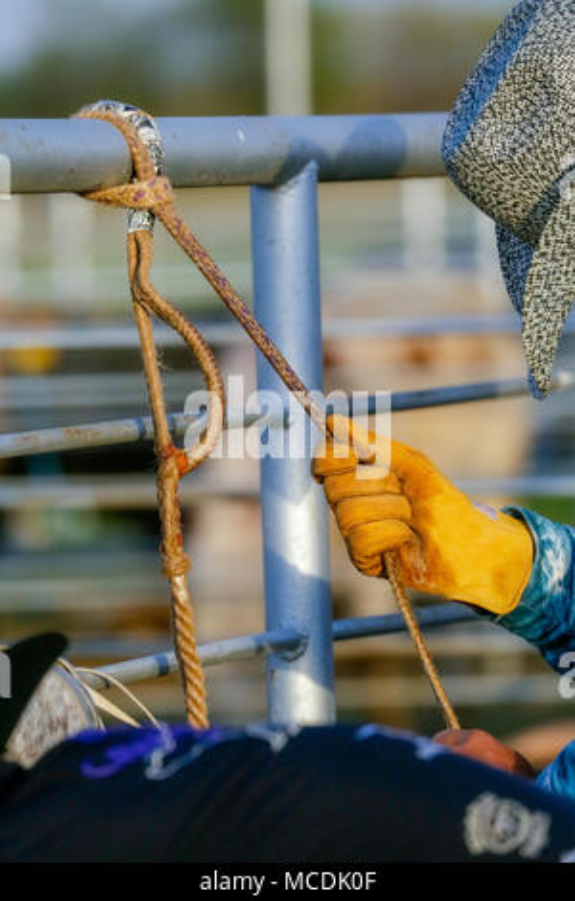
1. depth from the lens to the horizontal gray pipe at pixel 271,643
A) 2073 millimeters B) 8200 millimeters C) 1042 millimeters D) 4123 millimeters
A
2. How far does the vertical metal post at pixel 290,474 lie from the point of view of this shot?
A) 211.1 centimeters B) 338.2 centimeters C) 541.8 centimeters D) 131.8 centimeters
A
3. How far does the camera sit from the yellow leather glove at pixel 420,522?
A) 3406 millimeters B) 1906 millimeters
B
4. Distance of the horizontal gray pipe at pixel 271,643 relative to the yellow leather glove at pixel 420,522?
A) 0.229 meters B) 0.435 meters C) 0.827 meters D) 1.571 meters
A
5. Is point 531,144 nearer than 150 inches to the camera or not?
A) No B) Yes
B
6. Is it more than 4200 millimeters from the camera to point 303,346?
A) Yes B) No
B
